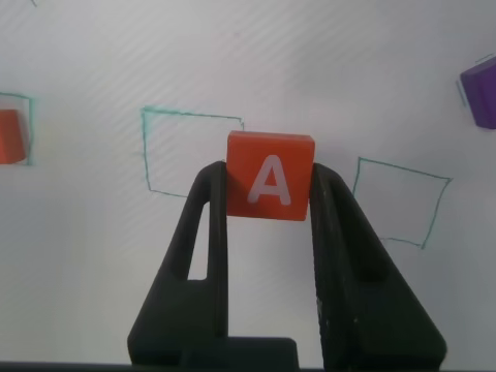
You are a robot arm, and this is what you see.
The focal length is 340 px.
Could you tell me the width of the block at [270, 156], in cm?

2.8

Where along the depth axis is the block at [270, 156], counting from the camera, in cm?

11.2

